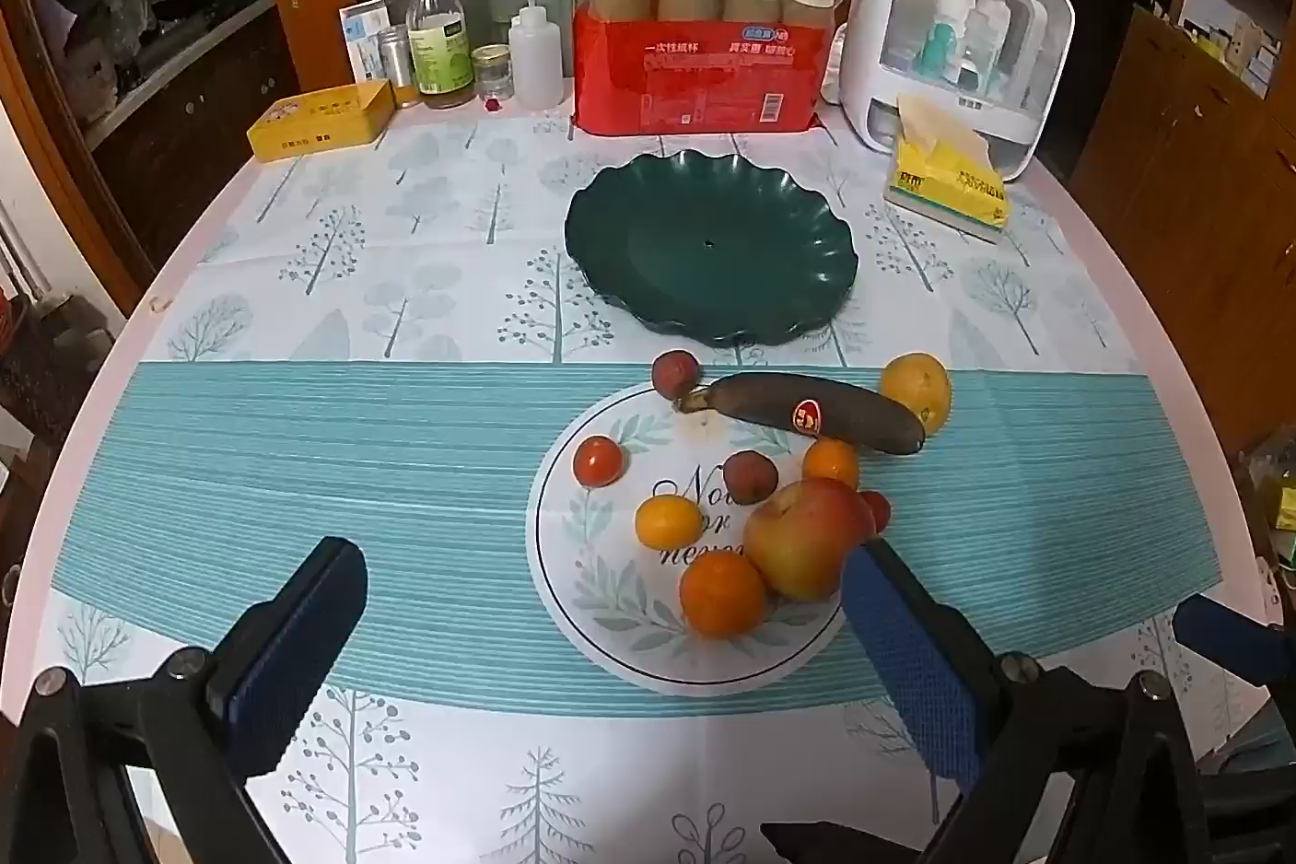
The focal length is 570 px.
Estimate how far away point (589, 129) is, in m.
0.586
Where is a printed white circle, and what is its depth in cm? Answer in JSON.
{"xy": [608, 592], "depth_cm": 29.6}
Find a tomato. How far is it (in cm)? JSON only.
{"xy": [598, 459], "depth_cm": 32.3}
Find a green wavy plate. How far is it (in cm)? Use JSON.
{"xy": [716, 251], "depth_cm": 45.3}
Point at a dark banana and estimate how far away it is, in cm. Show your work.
Pixel: (808, 404)
Edges: (798, 432), (810, 376)
Size in the image = √((810 − 798)² + (432 − 376)²) = 57 px
Actual size ≈ 3.4 cm
Distance from the camera = focal length × actual size / size in the image = 570 × 3.4 / 57 = 34.0 cm
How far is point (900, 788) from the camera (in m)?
0.214
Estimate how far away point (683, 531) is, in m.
0.294
